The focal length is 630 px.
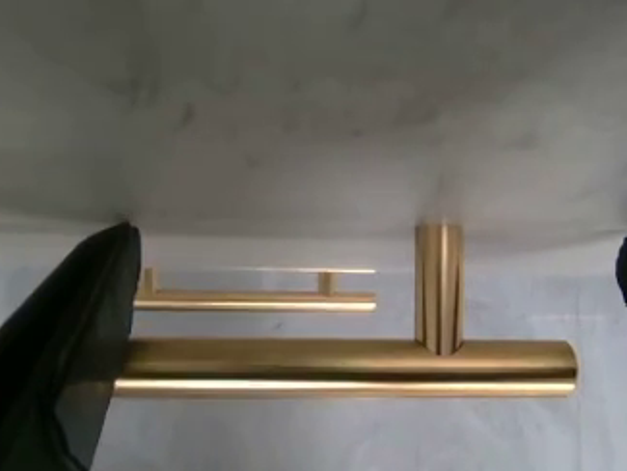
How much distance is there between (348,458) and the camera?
511 mm

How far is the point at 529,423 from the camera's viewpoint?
518 mm

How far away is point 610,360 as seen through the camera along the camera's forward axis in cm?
52.6

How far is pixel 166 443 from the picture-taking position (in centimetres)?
50.8

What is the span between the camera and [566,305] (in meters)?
0.529

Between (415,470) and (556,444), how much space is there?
123 millimetres

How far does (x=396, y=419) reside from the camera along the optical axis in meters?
0.516

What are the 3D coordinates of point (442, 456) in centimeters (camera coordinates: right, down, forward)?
(10.8, 18.5, 51.3)

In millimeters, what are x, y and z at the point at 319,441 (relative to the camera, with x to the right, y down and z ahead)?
(5, 170, 512)

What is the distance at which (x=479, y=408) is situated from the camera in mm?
517

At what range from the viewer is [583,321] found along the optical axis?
1.732ft

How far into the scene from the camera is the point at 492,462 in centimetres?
51.4

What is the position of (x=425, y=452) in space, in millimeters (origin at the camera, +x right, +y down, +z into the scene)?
(94, 181, 513)

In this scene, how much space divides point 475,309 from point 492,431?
0.339ft
